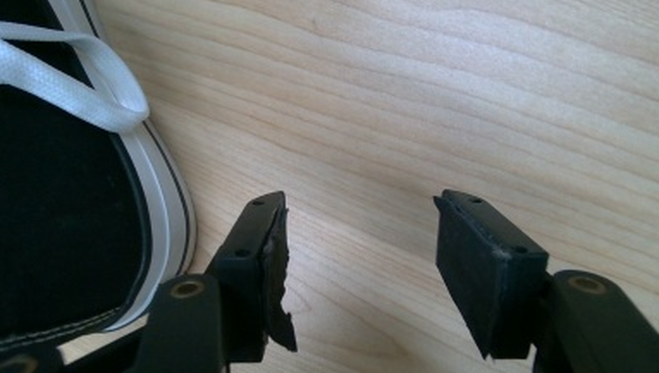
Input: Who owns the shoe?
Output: The photo can't show who owns the shoe.
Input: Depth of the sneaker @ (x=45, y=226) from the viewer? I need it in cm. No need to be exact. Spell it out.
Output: Nine centimetres.
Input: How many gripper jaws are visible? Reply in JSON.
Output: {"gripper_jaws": 2}
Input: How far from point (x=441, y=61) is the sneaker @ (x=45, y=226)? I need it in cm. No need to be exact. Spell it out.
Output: Thirteen centimetres.
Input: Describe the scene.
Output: A black sneaker with a white lace and a white sole edge is partly in view at the left, on a light wood-grain surface. Two dark gripper jaws reach in from the bottom, held apart with nothing between them.
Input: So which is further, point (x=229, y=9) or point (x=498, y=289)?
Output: Point (x=229, y=9).
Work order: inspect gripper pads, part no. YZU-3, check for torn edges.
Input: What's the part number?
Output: The part number is YZU-3.
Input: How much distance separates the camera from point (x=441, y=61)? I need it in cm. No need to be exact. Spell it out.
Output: Fourteen centimetres.
